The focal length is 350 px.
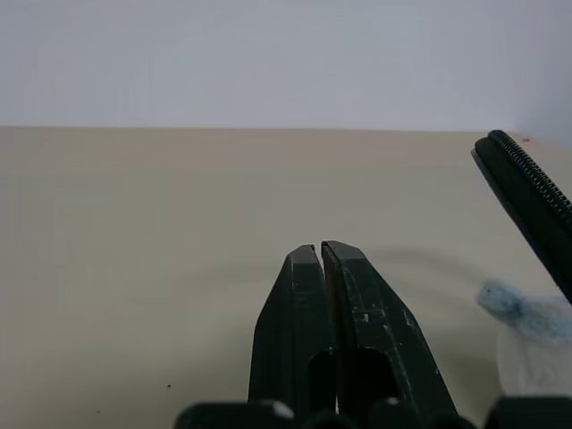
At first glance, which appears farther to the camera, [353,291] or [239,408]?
[353,291]

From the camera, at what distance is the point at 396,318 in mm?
66

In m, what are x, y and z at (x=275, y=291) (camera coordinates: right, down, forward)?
(-0.002, 0.016, 0.077)

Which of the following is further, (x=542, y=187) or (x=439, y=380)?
(x=542, y=187)

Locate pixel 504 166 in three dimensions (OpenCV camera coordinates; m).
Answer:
(0.064, -0.015, 0.102)

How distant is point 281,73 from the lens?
0.472 m

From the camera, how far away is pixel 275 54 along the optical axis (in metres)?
0.459

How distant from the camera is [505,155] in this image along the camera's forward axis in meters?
0.103

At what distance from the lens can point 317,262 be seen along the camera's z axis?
0.081m

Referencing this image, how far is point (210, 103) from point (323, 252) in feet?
1.400

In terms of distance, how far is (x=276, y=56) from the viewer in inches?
18.11

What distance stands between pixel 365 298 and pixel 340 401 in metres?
0.019

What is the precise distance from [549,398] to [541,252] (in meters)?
0.055

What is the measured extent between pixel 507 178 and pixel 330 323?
0.239 ft

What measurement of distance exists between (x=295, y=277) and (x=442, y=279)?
0.177m

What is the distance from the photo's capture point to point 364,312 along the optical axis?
0.067 meters

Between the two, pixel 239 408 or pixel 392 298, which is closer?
pixel 239 408

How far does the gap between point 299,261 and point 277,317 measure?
1.7 cm

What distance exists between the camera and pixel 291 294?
71 millimetres

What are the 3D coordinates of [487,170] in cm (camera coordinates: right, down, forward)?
(6.2, -1.4, 10.8)

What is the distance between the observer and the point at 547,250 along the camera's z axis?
8.7 cm
